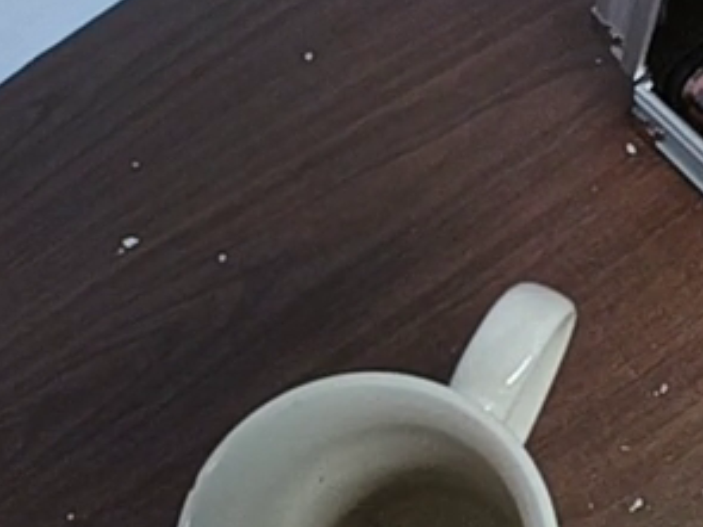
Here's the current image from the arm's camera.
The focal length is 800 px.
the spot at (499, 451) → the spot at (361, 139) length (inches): 9
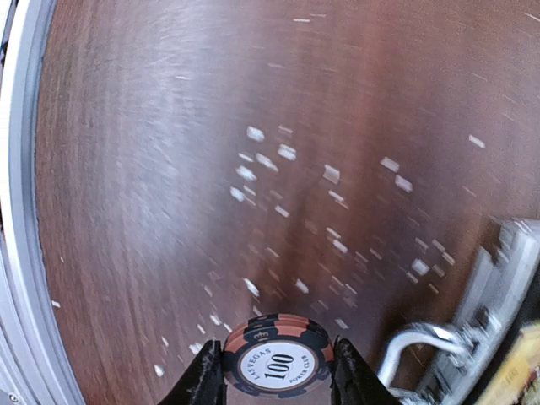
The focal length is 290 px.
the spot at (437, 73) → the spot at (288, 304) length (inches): 5
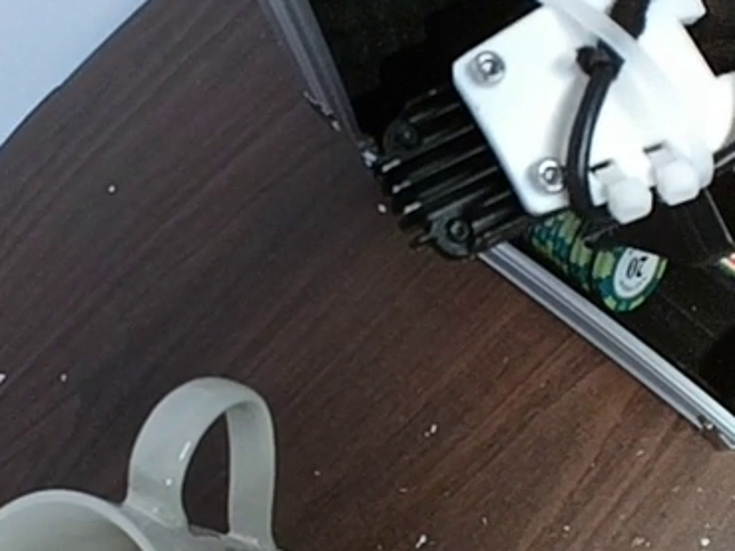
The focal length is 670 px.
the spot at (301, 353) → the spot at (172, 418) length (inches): 5
